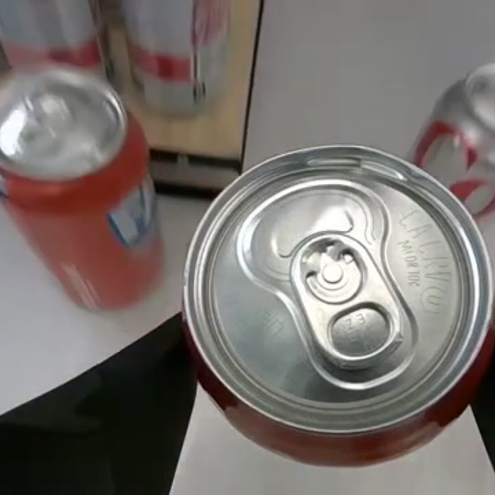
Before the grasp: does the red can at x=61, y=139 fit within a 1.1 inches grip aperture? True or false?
False
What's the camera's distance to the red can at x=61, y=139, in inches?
Depth: 6.3 inches.
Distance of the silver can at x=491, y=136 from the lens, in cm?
Maybe 20.5 centimetres.
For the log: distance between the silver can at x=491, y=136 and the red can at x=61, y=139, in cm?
It comes to 18.4 centimetres.
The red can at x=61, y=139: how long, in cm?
Best guess, 12.3 centimetres.
